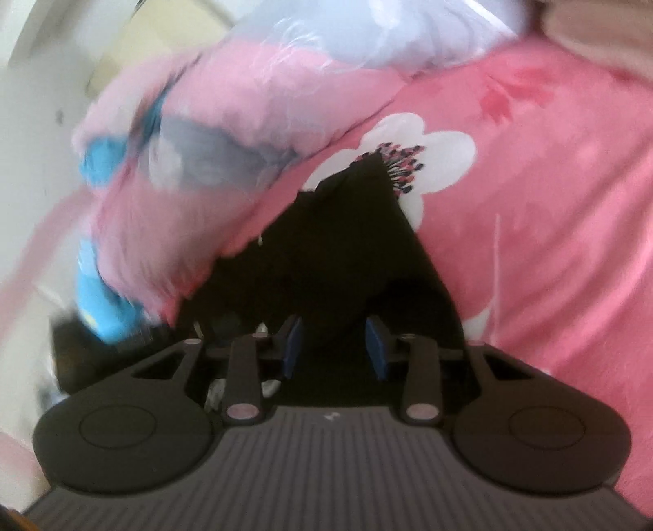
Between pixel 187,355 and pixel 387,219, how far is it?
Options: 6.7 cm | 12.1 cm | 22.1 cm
22.1 cm

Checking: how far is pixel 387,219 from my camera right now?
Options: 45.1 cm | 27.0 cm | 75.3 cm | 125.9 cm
27.0 cm

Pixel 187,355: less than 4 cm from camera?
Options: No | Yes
No

